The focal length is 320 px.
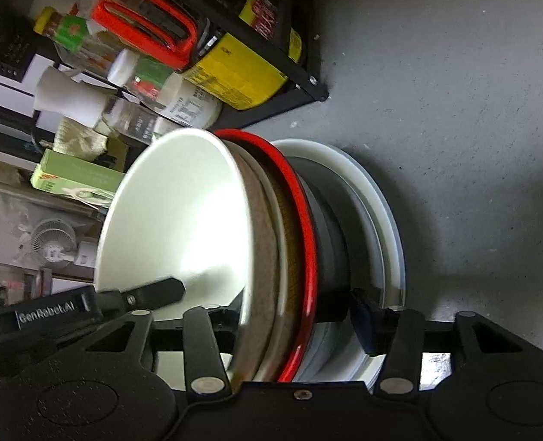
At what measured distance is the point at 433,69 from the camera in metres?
0.199

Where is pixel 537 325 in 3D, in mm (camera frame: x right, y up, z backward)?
(147, -61, -127)

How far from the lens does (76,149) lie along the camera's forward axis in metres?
0.436

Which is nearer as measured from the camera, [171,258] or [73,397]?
[73,397]

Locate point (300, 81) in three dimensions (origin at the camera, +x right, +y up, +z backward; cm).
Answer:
(2.2, 11.1, -23.9)

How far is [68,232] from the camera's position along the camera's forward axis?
1105 millimetres

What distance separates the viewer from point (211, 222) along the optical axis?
197mm

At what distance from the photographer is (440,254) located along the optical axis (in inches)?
6.96

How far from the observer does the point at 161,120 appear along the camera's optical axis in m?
0.370

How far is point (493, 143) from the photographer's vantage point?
0.538 feet

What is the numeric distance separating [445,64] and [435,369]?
0.211 meters

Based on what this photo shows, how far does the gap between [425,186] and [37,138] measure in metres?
1.151

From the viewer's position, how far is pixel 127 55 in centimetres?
26.3

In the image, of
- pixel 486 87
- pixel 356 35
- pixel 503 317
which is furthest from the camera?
pixel 356 35

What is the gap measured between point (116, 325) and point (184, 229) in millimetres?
121

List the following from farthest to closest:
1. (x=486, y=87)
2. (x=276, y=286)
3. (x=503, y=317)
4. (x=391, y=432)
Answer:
1. (x=486, y=87)
2. (x=503, y=317)
3. (x=276, y=286)
4. (x=391, y=432)

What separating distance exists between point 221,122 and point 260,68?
97mm

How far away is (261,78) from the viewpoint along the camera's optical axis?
0.815 ft

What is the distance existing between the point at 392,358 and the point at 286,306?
0.046m

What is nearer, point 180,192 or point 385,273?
point 385,273

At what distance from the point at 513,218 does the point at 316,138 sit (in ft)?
0.545

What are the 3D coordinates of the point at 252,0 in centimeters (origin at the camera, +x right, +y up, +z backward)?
(-1.9, 17.6, -21.3)

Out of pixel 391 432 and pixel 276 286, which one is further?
pixel 276 286
